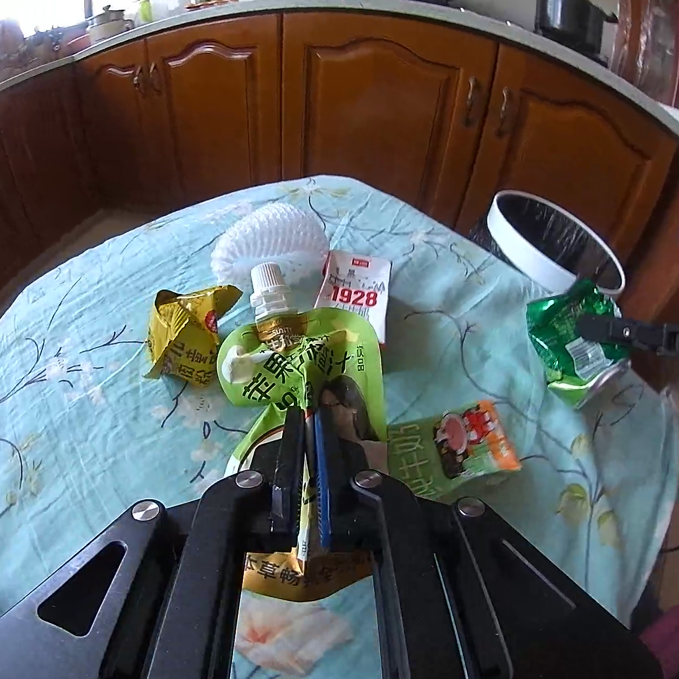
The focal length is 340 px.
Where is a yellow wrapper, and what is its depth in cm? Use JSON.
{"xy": [185, 337], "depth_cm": 16.9}
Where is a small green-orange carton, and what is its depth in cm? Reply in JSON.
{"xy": [457, 445], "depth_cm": 13.6}
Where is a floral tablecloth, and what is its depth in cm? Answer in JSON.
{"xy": [49, 407], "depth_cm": 17.3}
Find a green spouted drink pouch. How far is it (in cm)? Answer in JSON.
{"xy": [288, 358], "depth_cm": 12.5}
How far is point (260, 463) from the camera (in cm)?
8.7
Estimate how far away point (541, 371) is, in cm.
20.4
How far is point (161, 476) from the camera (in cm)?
15.5
